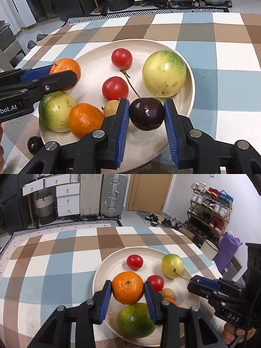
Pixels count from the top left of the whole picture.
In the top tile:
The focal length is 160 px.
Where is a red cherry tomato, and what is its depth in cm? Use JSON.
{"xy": [122, 58], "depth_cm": 23.7}
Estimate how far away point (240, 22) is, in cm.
29.3
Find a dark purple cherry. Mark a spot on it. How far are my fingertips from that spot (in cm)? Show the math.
Where the fingertips would meet: pixel (147, 109), depth ≈ 12.9 cm
Dark purple cherry: pixel (146, 114), depth ≈ 11.4 cm
Ahead = object depth - fingertip depth = 11.4 - 12.9 = -1.5 cm
Right of the fingertips ≈ 0.0 cm
Down from the fingertips ≈ 0.0 cm
Straight-line distance = sqrt(ahead^2 + right^2 + down^2) = sqrt((-1.5)^2 + 0.0^2 + 0.0^2) = 1.5 cm
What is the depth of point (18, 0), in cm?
219.8
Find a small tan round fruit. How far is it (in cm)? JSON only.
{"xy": [111, 107], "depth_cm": 16.7}
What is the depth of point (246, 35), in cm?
25.4
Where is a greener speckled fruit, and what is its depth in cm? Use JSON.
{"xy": [56, 110], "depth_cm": 15.5}
